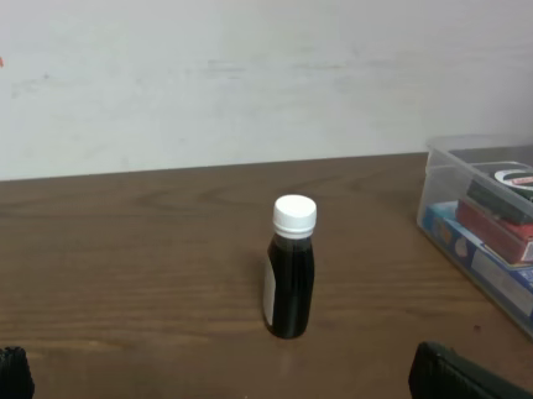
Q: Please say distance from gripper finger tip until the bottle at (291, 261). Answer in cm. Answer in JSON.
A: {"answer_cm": 20.4}
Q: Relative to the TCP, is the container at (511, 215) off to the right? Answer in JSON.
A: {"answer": true}
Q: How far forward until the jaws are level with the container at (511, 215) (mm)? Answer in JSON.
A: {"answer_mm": 220}
